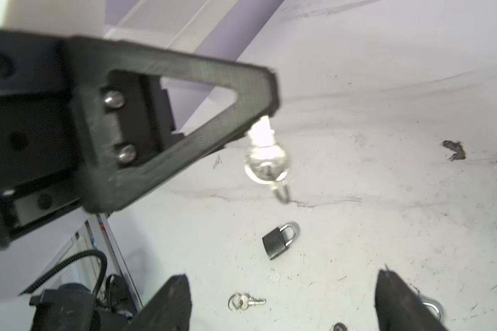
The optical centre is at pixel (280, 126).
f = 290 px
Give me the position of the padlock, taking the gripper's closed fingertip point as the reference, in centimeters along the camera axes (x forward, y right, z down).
30.3, -0.6, 10.2

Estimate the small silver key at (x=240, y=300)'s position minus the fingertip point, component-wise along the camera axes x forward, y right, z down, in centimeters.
29.0, -5.2, 17.2

